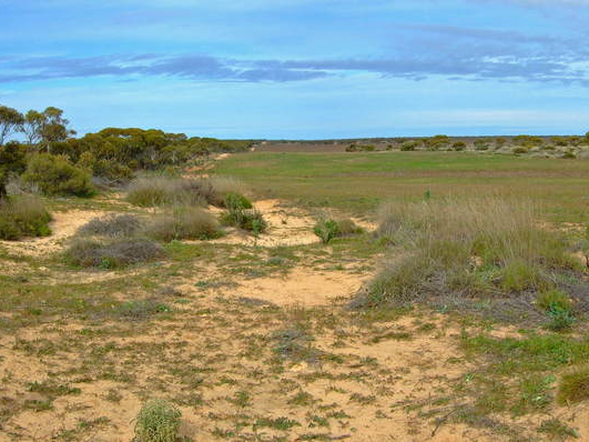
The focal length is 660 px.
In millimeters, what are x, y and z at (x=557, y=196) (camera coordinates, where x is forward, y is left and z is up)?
(23126, -9327, 886)

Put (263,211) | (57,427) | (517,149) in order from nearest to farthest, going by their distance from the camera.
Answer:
(57,427), (263,211), (517,149)

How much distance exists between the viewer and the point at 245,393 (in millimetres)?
6271

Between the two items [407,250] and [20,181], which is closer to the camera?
[407,250]

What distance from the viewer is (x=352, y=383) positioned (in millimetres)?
6423

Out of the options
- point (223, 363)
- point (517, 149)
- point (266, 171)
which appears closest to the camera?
point (223, 363)

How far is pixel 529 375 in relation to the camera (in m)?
5.94

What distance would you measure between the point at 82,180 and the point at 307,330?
1687 cm

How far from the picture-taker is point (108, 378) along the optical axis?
648 centimetres

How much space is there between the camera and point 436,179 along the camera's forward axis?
110ft

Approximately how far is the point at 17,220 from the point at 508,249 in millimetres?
11144

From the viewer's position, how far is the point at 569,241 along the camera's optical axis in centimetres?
1131

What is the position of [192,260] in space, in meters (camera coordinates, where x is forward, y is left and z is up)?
(12.85, 1.98, -0.76)

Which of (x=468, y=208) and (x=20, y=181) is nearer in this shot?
(x=468, y=208)

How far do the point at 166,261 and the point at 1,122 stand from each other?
16.1 meters

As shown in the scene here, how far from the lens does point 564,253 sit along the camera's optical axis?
31.1 ft

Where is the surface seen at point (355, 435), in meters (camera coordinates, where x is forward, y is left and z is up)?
(5.31, -0.49, -1.73)

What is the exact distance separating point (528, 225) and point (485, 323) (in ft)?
9.29

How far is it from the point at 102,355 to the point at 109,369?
0.46 meters

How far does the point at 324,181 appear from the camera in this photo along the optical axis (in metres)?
35.3

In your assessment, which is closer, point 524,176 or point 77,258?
point 77,258

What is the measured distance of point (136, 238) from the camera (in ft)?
44.9

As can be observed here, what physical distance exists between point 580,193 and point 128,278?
18.4 m
